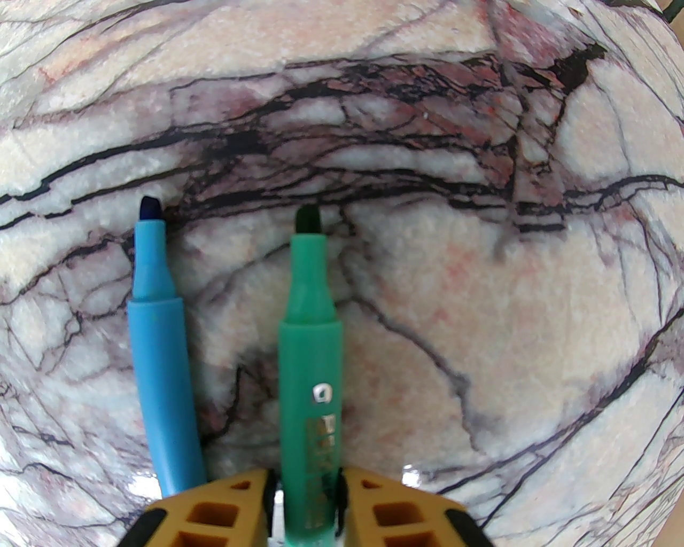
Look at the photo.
Prompt: Could you estimate how far the blue pen at (157,342) is from the camera? No need to be exact. Write numbers in words.
Response: seventy-nine millimetres

Prompt: How far apart are the spot at pixel (215,145) and the green pen at (310,368) in real space, point to point? No need to be exact. Write numbers in words.
Response: sixty-one millimetres

Prompt: Estimate depth: the spot at pixel (126,108). No need to be exact. Write numbers in words.
Response: eighty-eight millimetres

Prompt: Based on this photo, what's the distance between the spot at pixel (9,249) and the spot at pixel (357,316)? No need to be exact. Write numbers in words.
Response: one hundred twenty millimetres

